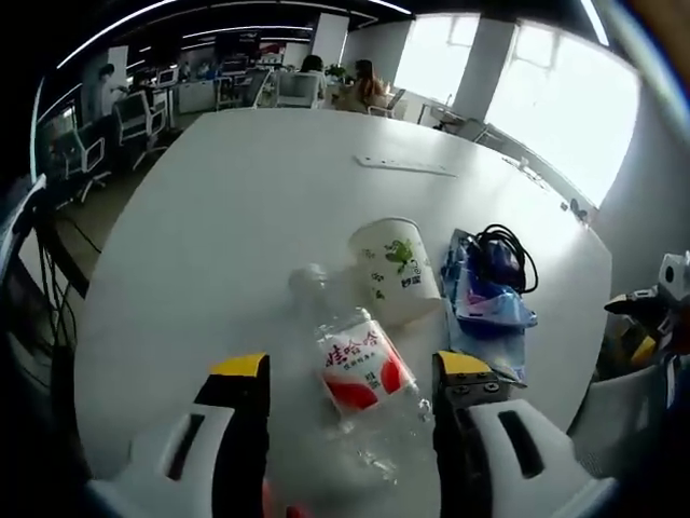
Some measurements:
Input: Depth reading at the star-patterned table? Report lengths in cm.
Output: No star-patterned table in this image.
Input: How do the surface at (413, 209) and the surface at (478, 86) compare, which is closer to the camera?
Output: The surface at (413, 209).
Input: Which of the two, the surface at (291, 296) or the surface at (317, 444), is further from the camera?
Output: The surface at (291, 296).
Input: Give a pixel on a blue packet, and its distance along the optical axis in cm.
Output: (491, 297), 19.7 centimetres
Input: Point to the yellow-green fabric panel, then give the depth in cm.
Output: No yellow-green fabric panel in this image.
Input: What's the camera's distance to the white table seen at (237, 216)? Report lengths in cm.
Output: Approximately 25.6 centimetres.
